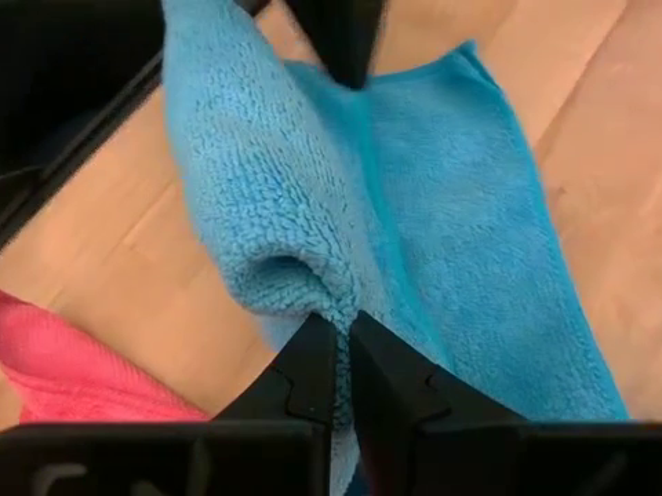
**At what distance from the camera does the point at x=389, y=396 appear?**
7.3 centimeters

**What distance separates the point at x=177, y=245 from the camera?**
20.4 centimeters

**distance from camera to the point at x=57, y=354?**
16.8 centimeters

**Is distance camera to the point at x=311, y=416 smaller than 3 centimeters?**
no

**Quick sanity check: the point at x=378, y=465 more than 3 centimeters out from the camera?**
yes

